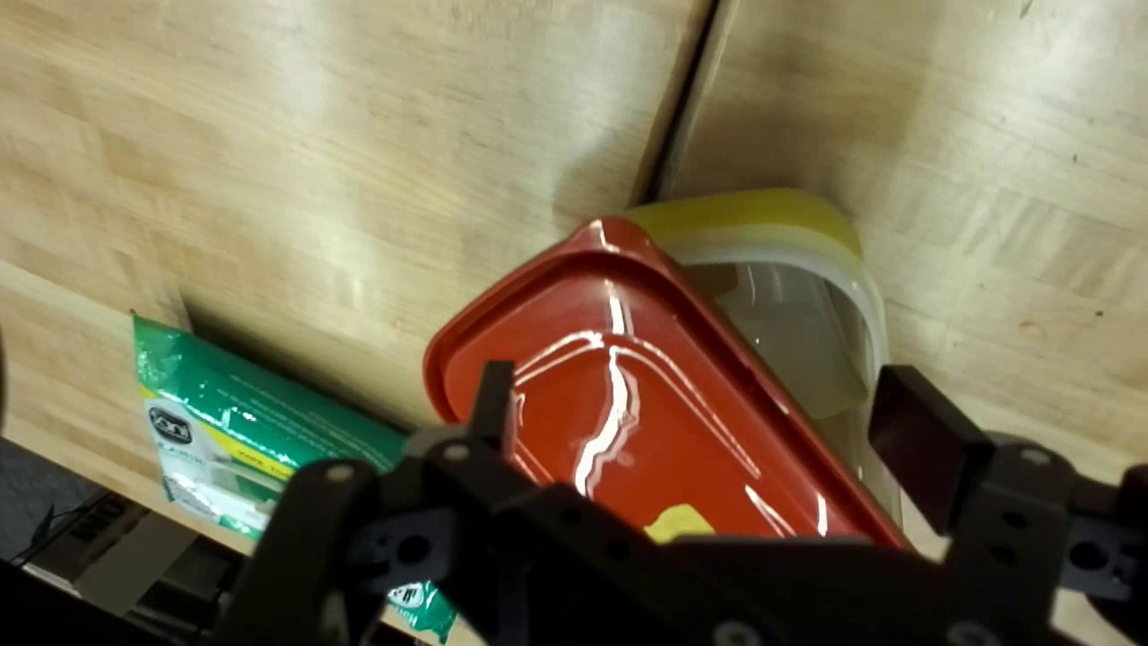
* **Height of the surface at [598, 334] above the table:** 3 inches
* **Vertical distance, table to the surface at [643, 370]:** 3 inches
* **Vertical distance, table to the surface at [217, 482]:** 2 inches
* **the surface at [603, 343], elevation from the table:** 3 inches
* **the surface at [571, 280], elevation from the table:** 3 inches
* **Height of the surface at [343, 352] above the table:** 0 inches
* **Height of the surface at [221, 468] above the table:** 2 inches
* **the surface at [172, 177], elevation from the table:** 0 inches
